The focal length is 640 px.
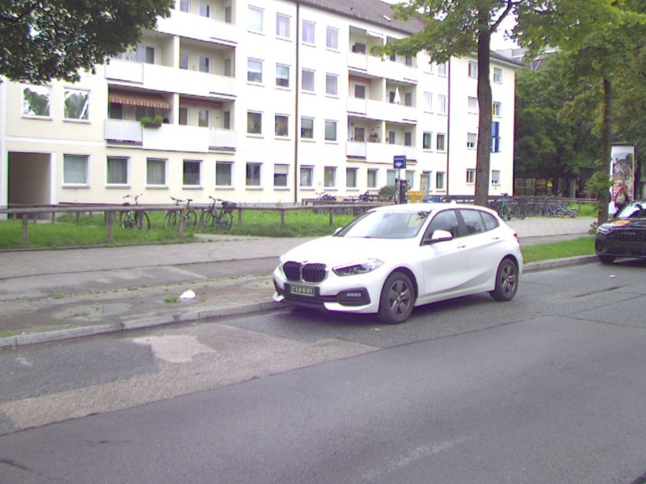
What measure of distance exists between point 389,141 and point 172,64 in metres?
20.1

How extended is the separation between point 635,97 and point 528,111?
37240 millimetres

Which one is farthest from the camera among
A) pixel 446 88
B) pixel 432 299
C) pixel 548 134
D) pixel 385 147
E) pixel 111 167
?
pixel 548 134

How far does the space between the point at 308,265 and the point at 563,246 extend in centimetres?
1209

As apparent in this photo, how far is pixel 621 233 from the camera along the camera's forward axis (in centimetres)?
1527

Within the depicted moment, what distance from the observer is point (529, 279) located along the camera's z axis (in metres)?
12.2

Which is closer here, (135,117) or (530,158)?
(135,117)

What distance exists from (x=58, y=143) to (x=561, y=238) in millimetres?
21111

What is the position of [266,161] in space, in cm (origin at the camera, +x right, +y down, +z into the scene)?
(-336, -456, 3719)

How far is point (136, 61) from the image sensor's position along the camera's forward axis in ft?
99.4

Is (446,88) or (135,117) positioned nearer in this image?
(135,117)

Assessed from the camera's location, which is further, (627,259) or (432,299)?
(627,259)

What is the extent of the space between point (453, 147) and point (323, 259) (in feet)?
150

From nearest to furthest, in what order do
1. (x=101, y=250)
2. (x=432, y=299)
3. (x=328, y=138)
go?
(x=432, y=299) → (x=101, y=250) → (x=328, y=138)

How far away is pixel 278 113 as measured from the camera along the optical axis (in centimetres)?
3826

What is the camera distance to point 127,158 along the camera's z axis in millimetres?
30548

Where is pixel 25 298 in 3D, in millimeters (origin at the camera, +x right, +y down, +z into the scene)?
(-3998, 735, 8328)

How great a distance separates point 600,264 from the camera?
50.9ft

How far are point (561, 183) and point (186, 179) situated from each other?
4659 cm

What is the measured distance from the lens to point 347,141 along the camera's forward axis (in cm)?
4228

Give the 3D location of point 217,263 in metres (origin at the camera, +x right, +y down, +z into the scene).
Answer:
(-2.01, 0.39, 12.02)

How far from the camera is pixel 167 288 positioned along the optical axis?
941 centimetres

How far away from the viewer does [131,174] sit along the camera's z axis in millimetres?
30707
